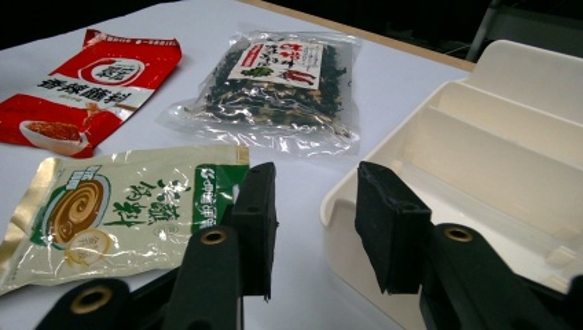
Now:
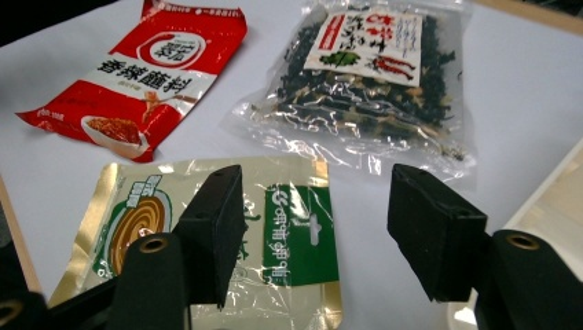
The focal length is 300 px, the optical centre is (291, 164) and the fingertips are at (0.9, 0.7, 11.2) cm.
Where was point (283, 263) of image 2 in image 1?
[210, 220]
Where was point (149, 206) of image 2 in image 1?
[88, 187]
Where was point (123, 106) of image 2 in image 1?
[63, 113]
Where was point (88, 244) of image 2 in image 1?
[25, 221]
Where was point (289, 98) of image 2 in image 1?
[215, 100]
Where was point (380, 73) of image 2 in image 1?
[288, 81]
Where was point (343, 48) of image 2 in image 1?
[260, 65]
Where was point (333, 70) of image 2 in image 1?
[251, 79]
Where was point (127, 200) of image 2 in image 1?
[66, 184]
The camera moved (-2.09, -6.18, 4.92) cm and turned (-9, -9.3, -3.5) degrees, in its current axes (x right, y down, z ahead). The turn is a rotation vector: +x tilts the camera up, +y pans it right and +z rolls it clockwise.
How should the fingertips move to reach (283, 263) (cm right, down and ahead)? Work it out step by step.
In image 1: (210, 220)
Lens distortion: small
Corrected for the turn = (210, 220) rotated by (9, 9.3, 3.5) degrees = (260, 168)
Shift in y = 168 - 263 = -95 px
Pixels from centre = 168 - 164 = 4 px
Depth = (focal length * move down - pixels from centre * move ahead) / shift = (300 * (-6.18) - 4 * 4.92) / (-95) = (-1854 - 19.68) / (-95) = -1873.68 / (-95) = 19.7 cm
Right of the camera = (x - centre x) * depth / focal length = (283 - 291) * 19.7 / 300 = -0.5 cm
Down from the camera = (y - centre y) * depth / focal length = (263 - 164) * 19.7 / 300 = 6.5 cm
From the fingertips = (right, down, depth) - fingertips = (-0.5, 6.5, 19.7) - (0.9, 0.7, 11.2) = (-1.4, 5.8, 8.5) cm
Would the fingertips close on that exact spot? no
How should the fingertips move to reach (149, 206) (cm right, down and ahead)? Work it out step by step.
In image 1: (88, 187)
Lens distortion: small
Corrected for the turn = (88, 187) rotated by (9, 9.3, 3.5) degrees = (152, 130)
Shift in y = 130 - 206 = -76 px
Pixels from centre = 130 - 164 = -34 px
Depth = (focal length * move down - pixels from centre * move ahead) / shift = (300 * (-6.18) - (-34) * 4.92) / (-76) = (-1854 - (-167.28)) / (-76) = -1686.72 / (-76) = 22.2 cm
Right of the camera = (x - centre x) * depth / focal length = (149 - 291) * 22.2 / 300 = -10.5 cm
Down from the camera = (y - centre y) * depth / focal length = (206 - 164) * 22.2 / 300 = 3.1 cm
From the fingertips = (right, down, depth) - fingertips = (-10.5, 3.1, 22.2) - (0.9, 0.7, 11.2) = (-11.4, 2.4, 11.0) cm
Would the fingertips close on that exact spot? no
